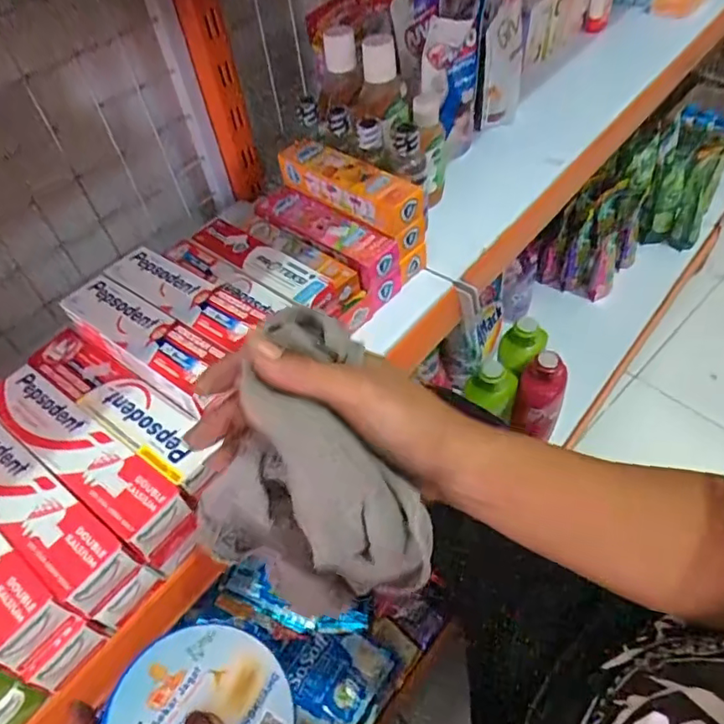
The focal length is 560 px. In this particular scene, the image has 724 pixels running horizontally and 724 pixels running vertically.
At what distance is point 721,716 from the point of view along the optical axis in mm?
263

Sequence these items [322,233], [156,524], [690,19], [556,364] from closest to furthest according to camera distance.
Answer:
[156,524] → [322,233] → [556,364] → [690,19]

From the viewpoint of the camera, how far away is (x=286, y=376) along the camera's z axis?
0.255 metres

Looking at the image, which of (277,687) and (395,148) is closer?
(277,687)

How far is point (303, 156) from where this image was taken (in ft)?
1.911

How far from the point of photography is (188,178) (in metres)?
0.769

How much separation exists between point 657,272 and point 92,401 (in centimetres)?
119.2

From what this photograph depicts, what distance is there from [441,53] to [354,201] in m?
0.222

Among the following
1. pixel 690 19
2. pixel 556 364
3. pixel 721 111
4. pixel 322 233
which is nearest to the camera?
pixel 322 233

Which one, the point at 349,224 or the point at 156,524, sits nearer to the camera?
the point at 156,524

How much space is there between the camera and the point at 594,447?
4.191 feet

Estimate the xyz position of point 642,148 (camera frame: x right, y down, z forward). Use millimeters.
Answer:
(580, -441, 1162)

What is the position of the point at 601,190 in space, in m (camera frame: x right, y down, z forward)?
(0.495, -0.355, 1.161)

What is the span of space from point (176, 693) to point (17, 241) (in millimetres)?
506

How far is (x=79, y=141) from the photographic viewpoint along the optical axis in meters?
0.555

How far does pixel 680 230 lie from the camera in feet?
3.815

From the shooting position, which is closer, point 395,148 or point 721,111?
point 395,148

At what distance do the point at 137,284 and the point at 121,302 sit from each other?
0.022 meters

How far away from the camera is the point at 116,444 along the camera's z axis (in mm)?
409

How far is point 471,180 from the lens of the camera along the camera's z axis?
1.192 m

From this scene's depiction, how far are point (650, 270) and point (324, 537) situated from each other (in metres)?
1.211

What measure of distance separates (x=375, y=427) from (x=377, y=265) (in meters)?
0.299

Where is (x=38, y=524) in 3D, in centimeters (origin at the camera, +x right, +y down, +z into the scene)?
(-21.6, 10.8, 37.5)
